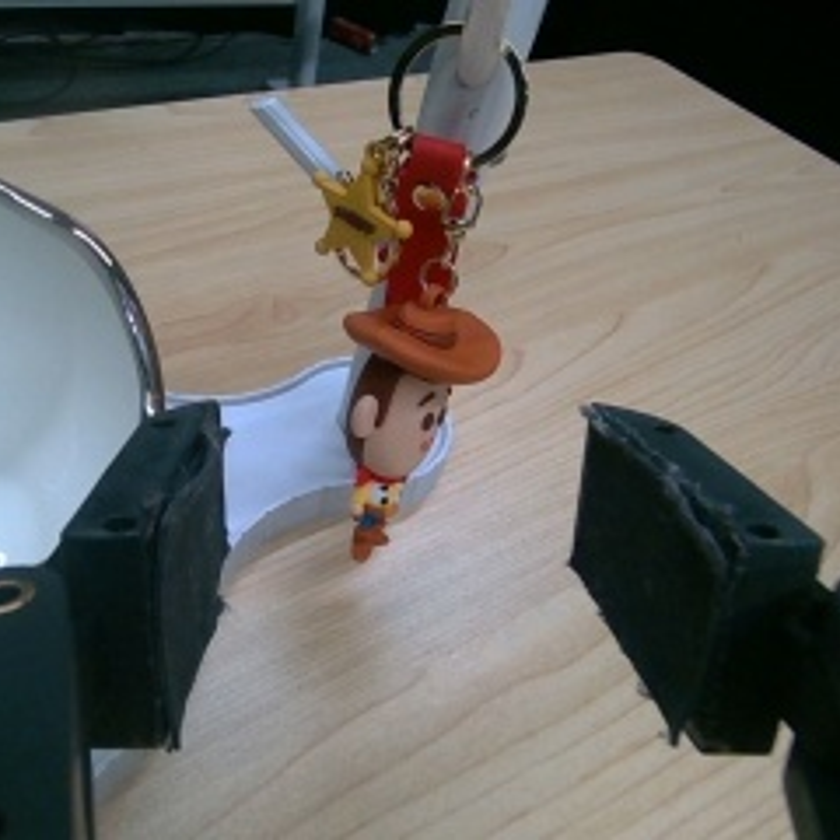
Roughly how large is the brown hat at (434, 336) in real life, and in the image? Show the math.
Real size ~ 3.1 cm
Edges: (383, 308), (493, 369)
Size in pixels = sqrt((493 - 383)**2 + (369 - 308)**2) = 126 px
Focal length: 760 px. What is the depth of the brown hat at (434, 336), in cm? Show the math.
Depth = focal length * real size / size in pixels = 760 * 3.1 / 126 = 18.7 cm
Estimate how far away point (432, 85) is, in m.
0.169
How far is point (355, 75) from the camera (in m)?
1.983
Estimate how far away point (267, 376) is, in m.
0.284
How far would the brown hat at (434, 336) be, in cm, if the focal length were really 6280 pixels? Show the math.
Depth = focal length * real size / size in pixels = 6280 * 3.1 / 126 = 154.5 cm
